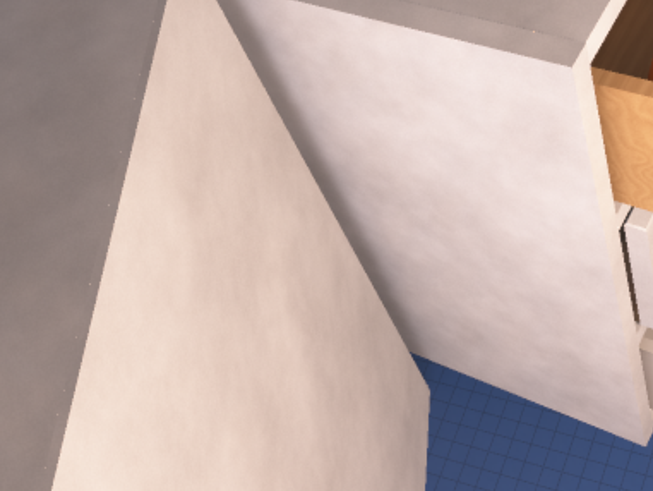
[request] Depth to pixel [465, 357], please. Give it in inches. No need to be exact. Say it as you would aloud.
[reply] Thirty inches
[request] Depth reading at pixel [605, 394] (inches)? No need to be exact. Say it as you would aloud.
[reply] Twenty-seven inches
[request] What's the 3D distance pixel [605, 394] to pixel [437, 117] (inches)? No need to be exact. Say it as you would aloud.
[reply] Ten inches
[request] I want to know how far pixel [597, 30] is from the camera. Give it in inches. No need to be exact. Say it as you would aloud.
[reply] Seventeen inches
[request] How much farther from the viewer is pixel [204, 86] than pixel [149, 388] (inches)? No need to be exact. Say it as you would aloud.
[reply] Three inches
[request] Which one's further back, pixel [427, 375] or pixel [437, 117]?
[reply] Pixel [427, 375]
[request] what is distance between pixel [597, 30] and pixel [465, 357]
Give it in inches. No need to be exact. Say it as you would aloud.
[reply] Fourteen inches
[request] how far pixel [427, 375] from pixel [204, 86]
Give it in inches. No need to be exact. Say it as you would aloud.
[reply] Fifteen inches
